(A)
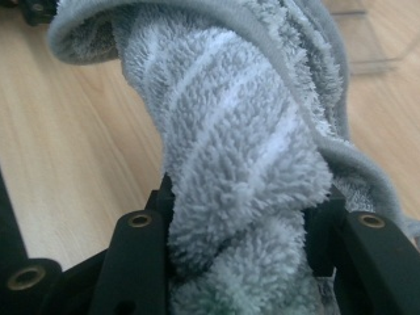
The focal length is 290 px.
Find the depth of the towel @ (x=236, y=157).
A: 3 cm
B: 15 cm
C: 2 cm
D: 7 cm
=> D
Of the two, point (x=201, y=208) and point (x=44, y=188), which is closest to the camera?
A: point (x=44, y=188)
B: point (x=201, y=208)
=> B
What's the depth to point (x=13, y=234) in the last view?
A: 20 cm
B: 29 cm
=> B
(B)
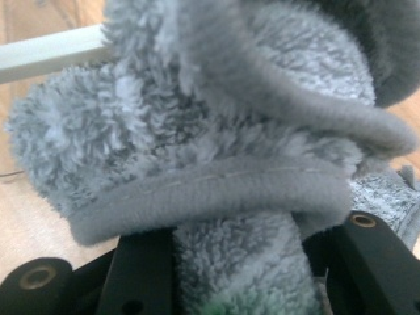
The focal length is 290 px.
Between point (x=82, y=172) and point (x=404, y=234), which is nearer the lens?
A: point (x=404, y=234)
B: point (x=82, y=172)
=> B
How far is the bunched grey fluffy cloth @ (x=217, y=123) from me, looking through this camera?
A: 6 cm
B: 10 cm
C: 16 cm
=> A
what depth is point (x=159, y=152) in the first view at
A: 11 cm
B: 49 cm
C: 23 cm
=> C
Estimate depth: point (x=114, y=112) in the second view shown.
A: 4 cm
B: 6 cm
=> B
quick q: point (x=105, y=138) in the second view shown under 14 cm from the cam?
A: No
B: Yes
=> B
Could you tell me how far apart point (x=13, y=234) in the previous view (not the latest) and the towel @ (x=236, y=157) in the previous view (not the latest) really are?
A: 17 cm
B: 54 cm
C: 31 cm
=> C
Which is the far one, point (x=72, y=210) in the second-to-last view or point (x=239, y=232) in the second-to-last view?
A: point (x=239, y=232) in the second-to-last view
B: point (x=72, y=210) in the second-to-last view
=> B
